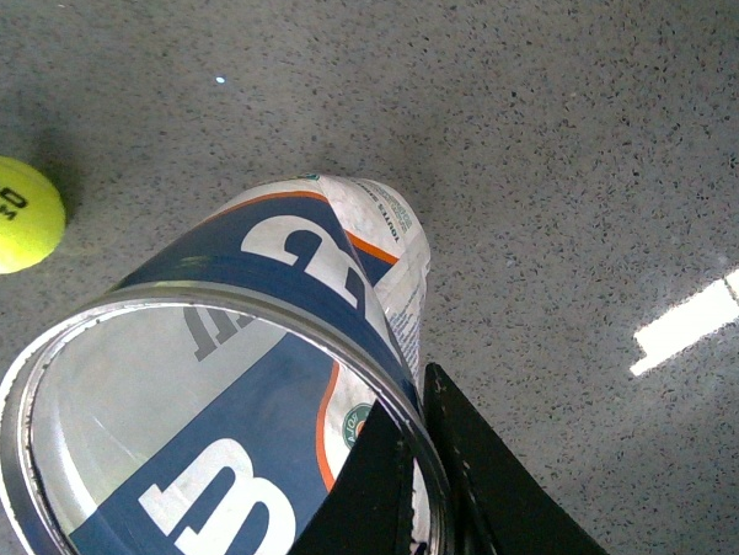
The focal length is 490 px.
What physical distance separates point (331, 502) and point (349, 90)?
0.250 metres

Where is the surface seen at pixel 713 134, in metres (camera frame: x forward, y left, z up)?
(0.258, -0.181, 0.075)

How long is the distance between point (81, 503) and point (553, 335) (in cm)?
25.2

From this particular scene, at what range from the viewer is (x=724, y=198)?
264mm

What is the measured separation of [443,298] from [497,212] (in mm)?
58

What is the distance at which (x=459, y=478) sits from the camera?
0.228ft

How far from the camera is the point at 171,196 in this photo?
0.975 feet

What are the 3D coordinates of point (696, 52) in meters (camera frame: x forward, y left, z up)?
(0.252, -0.168, 0.115)

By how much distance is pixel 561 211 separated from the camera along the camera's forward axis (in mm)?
274

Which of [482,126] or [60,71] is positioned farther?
[60,71]

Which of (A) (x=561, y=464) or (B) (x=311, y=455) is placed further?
(A) (x=561, y=464)

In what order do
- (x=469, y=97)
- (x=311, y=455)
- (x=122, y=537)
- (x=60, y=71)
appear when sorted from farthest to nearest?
(x=60, y=71), (x=469, y=97), (x=311, y=455), (x=122, y=537)

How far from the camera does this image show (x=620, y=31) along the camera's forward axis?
254 millimetres

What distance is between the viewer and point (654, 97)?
0.258m

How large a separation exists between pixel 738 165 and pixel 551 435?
0.593ft

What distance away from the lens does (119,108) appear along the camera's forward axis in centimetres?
29.1

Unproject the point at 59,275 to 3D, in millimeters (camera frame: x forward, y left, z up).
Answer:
(315, 202, 2)

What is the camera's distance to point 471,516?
0.216ft

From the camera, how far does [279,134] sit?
0.930 ft

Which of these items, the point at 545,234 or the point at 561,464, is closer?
the point at 545,234

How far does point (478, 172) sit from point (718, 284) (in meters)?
0.147

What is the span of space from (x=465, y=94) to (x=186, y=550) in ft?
0.806

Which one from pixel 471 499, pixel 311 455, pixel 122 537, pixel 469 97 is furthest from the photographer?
pixel 469 97
